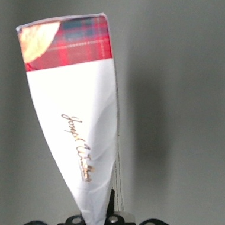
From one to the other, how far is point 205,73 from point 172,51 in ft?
0.228

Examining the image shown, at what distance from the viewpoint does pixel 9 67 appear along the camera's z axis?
421mm

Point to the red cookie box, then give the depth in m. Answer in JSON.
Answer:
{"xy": [75, 116], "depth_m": 0.113}

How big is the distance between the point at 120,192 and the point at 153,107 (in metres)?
0.170

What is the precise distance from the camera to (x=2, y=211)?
44.5 cm

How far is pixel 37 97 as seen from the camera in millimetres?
110

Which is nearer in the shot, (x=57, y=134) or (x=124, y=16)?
(x=57, y=134)

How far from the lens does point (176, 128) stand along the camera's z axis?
410mm

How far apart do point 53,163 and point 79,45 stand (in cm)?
35.9

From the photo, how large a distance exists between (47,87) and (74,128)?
0.023 m

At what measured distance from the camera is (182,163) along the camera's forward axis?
414 mm

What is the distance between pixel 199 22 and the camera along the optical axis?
39.1cm

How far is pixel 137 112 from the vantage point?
412 mm

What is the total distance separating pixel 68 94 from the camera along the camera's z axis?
112 millimetres

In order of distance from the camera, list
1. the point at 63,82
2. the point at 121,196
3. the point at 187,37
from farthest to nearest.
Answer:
the point at 121,196 → the point at 187,37 → the point at 63,82

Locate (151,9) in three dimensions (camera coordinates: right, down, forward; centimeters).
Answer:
(6.6, -17.4, 39.5)

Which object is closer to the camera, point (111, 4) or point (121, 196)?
point (111, 4)

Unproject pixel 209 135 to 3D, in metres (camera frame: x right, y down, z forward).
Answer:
(0.174, 0.042, 0.405)
